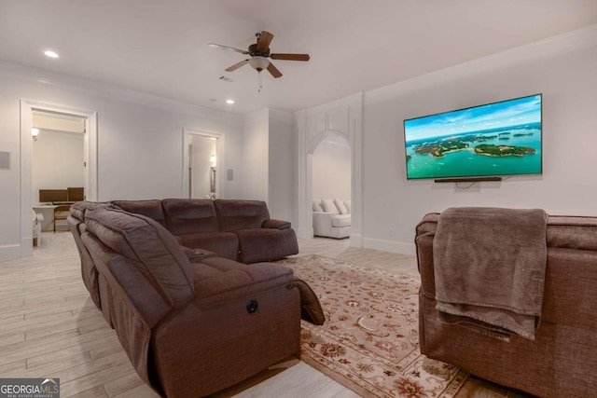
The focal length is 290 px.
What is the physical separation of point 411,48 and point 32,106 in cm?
554

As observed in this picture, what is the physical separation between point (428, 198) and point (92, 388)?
14.4 ft

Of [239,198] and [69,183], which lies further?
[69,183]

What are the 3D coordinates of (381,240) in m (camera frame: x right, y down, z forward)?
(1.44, 0.72, 5.02)

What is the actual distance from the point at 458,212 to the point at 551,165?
3.06 metres

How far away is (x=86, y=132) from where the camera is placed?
4898 mm

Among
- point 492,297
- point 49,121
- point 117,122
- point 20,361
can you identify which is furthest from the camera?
point 49,121

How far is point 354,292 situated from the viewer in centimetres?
285

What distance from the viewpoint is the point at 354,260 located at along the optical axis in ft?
13.8

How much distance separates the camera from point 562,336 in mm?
1164

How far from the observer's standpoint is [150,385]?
4.11ft

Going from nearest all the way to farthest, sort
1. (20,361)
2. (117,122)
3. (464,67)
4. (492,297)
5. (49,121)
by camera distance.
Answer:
(492,297) < (20,361) < (464,67) < (117,122) < (49,121)

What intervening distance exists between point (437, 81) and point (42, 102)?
19.8ft

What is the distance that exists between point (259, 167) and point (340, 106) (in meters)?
2.17

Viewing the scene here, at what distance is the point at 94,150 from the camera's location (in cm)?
484

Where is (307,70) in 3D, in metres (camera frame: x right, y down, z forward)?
(0.13, -1.91, 4.27)

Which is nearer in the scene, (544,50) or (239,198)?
(544,50)

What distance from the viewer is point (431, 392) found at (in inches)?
55.1

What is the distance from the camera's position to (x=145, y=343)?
122 cm

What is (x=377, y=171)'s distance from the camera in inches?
200

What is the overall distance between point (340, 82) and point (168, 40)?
260 centimetres

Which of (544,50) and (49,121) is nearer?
(544,50)

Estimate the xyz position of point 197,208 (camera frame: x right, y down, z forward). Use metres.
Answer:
(-1.46, 0.13, 4.14)
